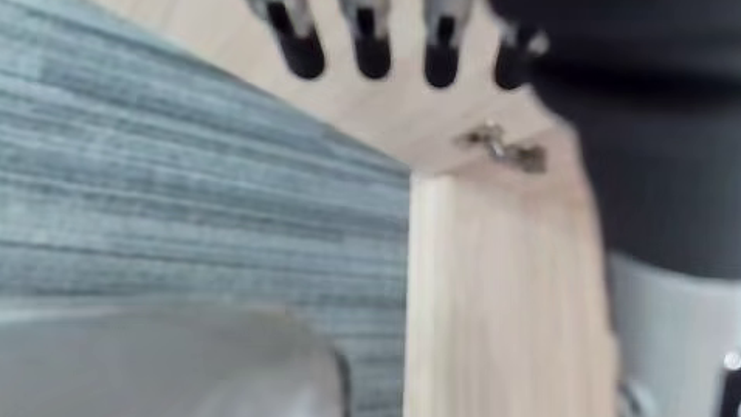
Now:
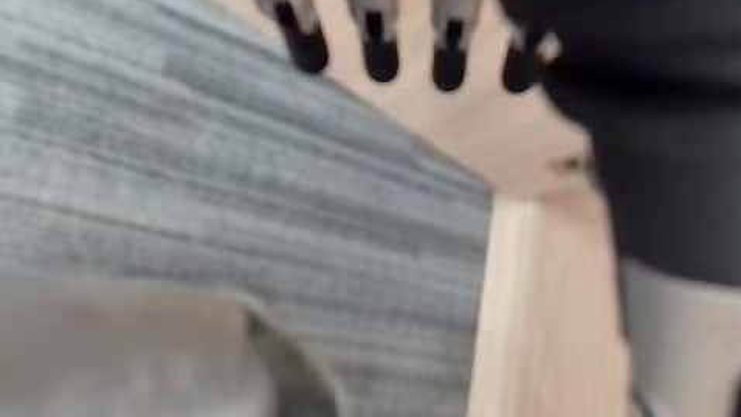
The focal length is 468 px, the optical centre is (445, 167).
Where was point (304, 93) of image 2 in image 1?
[200, 89]
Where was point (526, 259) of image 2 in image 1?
[445, 232]
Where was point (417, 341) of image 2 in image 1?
[348, 322]
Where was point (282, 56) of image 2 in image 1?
[173, 52]
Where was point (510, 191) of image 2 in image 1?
[423, 169]
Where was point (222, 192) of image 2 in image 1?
[124, 201]
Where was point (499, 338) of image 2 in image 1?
[427, 308]
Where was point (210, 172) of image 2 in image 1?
[108, 181]
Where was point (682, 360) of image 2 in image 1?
moved
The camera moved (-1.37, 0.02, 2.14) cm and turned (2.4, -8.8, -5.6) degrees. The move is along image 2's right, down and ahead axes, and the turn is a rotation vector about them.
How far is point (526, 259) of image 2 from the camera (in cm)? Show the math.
Match in image 1: (445, 232)
Lens distortion: small
Without the rotation = (445, 232) rotated by (-2.4, 8.8, 5.6) degrees = (510, 256)
Parallax in x = 510 - 526 = -16 px
Pixels from centre = 510 - 445 = 65 px
Depth = (focal length * move right - pixels from centre * move ahead) / parallax = (468 * (-1.37) - 65 * 2.14) / (-16) = (-641.16 - 139.1) / (-16) = -780.26 / (-16) = 48.8 cm
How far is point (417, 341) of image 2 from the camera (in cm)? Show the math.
Match in image 1: (348, 322)
Lens distortion: small
Without the rotation = (348, 322) rotated by (-2.4, 8.8, 5.6) degrees = (405, 334)
Parallax in x = 405 - 417 = -12 px
Pixels from centre = 405 - 445 = -40 px
Depth = (focal length * move right - pixels from centre * move ahead) / parallax = (468 * (-1.37) - (-40) * 2.14) / (-12) = (-641.16 - (-85.6)) / (-12) = -555.56 / (-12) = 46.3 cm
